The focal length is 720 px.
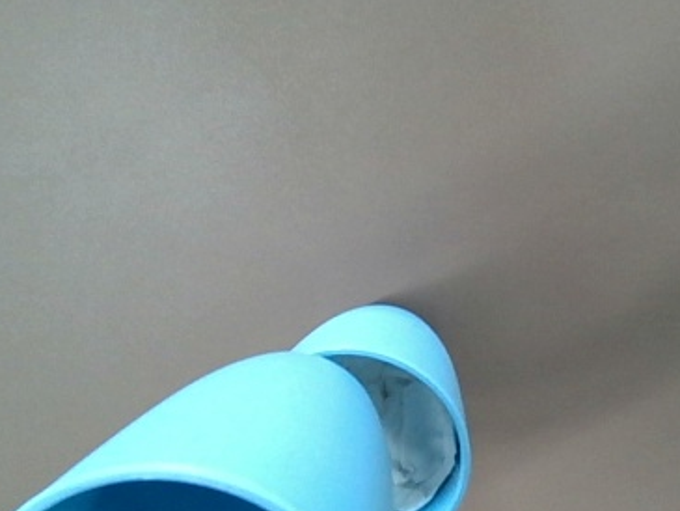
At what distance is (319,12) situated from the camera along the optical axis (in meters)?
0.319

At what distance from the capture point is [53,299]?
355 mm

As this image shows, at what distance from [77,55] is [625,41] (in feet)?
0.771

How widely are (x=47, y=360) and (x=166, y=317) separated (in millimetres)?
63

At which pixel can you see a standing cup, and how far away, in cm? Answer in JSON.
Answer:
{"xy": [405, 416], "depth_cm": 29.4}

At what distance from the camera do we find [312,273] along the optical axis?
0.337 meters

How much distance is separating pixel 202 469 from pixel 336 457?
0.034m

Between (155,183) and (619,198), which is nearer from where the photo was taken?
(619,198)

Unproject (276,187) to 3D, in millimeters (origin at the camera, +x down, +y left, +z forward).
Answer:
(-30, 27, 333)

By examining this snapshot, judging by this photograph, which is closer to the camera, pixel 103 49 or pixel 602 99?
pixel 602 99

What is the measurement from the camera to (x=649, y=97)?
1.000 ft

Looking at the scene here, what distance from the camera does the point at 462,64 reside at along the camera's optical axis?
0.314 meters

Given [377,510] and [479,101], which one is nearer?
[377,510]

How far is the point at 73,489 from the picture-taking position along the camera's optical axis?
0.415ft

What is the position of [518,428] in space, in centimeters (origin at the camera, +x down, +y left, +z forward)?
(8.3, -8.6, 33.5)

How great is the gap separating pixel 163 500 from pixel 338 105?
19.0cm

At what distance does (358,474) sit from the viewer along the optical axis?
15.2 cm

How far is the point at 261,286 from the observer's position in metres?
0.341
